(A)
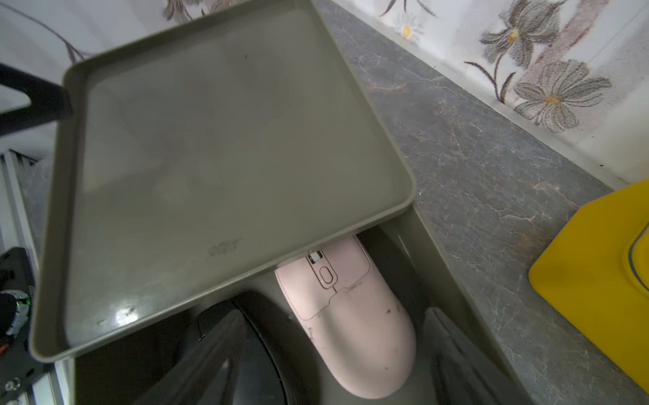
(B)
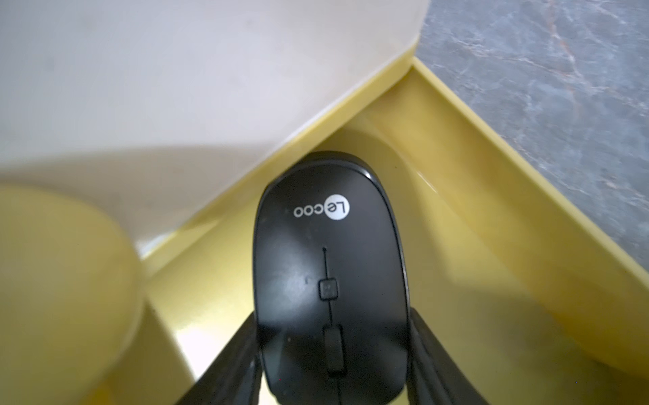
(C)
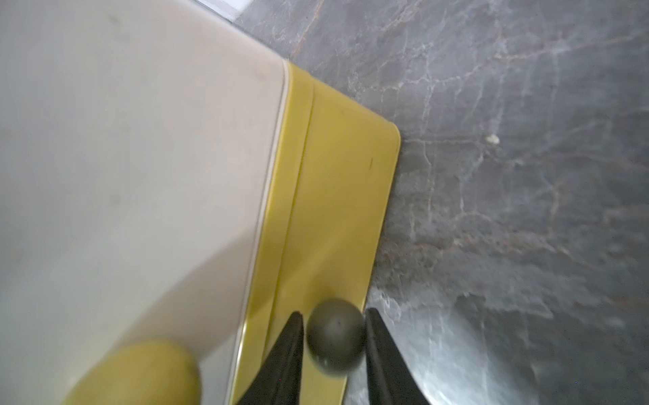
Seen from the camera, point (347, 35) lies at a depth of 6.9 inches.
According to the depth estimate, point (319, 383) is 4.7 inches from the camera.
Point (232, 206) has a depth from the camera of 2.9 inches.
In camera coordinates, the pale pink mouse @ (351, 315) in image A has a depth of 5.1 inches.
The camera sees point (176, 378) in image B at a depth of 4.5 inches.
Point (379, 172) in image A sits 5.0 inches from the camera.
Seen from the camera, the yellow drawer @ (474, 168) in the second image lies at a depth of 3.5 inches.
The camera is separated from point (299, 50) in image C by 9.0 inches.
